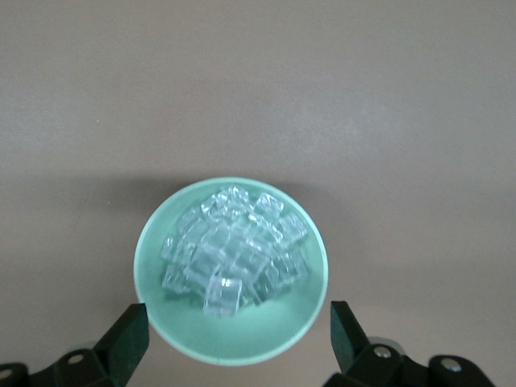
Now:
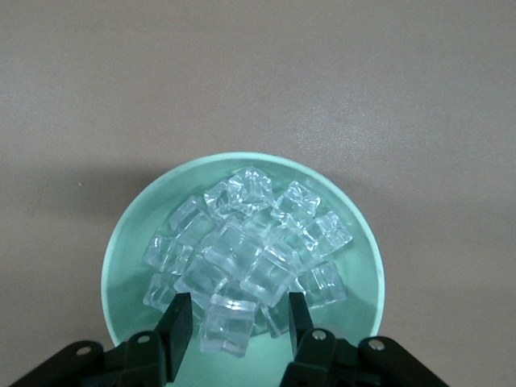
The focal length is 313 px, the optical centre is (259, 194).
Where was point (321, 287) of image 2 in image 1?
[288, 268]
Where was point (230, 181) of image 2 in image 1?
[219, 195]
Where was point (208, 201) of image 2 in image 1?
[204, 210]
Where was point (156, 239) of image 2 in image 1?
[168, 240]
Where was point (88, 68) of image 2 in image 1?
[108, 115]
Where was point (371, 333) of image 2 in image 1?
[320, 295]
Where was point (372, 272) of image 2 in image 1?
[319, 254]
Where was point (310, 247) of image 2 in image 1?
[278, 239]
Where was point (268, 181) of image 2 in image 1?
[246, 193]
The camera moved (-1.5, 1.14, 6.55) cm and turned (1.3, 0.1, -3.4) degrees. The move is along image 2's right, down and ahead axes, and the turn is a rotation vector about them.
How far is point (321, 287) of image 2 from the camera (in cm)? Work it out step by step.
Match in image 1: (288, 268)
Lens distortion: small
Corrected for the turn = (288, 268) rotated by (-1.3, -0.1, 3.4) degrees = (283, 277)
Parallax in x = 283 - 321 = -38 px
Pixels from centre = 283 - 259 = 24 px
Depth = (focal length · move right - pixels from centre · move ahead) / parallax = (313 · (-1.5) - 24 · 6.55) / (-38) = (-469.5 - 157.2) / (-38) = -626.7 / (-38) = 16.5 cm
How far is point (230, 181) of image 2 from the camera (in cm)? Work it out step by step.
Match in image 1: (219, 195)
Lens distortion: small
Corrected for the turn = (219, 195) rotated by (-1.3, -0.1, 3.4) degrees = (218, 200)
Parallax in y = 200 - 181 = 19 px
Pixels from centre = 200 - 194 = 6 px
Depth = (focal length · move down - pixels from centre · move ahead) / parallax = (313 · 1.14 - 6 · 6.55) / 19 = (356.82 - 39.3) / 19 = 317.52 / 19 = 16.7 cm
